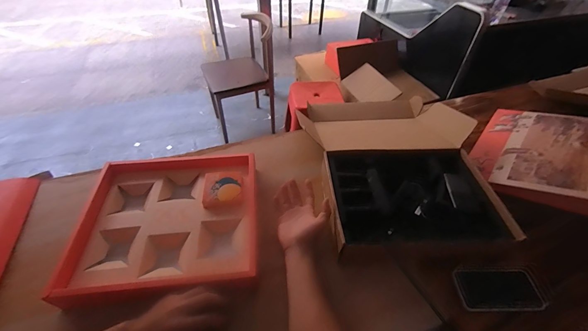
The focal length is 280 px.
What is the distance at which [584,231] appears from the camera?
22.91 inches

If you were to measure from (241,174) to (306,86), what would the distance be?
1.103 meters

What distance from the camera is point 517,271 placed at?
0.568 meters

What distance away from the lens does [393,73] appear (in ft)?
6.480

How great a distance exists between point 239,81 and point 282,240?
1412 millimetres

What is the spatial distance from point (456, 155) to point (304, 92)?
1048 millimetres

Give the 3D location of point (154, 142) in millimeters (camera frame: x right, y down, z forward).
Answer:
(-1035, -171, 2056)

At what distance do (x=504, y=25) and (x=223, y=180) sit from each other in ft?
5.426

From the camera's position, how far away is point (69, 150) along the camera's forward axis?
1.956 metres

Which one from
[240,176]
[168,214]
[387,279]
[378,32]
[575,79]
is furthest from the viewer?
[378,32]

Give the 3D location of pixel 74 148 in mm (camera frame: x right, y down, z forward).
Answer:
(-1566, -120, 1975)

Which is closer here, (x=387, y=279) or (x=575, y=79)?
(x=387, y=279)

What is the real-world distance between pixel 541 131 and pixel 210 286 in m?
0.922

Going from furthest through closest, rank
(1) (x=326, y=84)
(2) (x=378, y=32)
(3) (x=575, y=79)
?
(2) (x=378, y=32) > (1) (x=326, y=84) > (3) (x=575, y=79)

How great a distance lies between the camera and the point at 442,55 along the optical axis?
189.4 centimetres

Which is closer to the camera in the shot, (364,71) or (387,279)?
(387,279)

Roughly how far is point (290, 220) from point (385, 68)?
1748 millimetres

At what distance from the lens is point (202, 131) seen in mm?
2125

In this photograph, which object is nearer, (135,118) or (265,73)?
(265,73)

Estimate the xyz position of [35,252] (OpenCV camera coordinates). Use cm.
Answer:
(-54.7, 18.5, 58.5)

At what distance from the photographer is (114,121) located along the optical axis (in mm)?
2185

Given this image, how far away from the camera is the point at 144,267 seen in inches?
21.55

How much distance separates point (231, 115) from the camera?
2.337 metres
